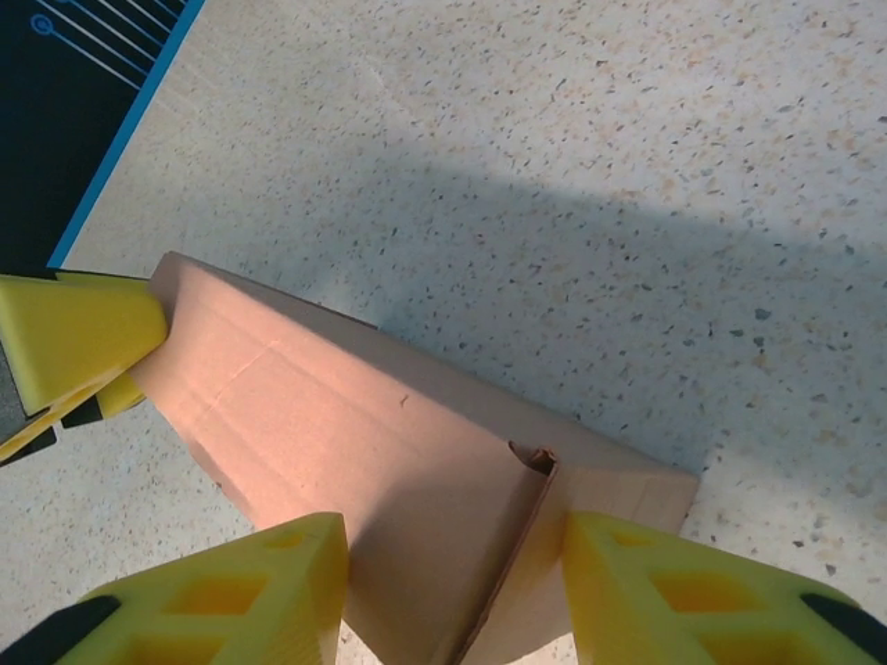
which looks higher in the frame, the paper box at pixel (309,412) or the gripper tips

The paper box at pixel (309,412).

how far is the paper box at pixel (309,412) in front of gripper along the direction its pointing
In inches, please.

Roughly 1.1 in.

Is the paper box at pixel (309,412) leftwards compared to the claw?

yes

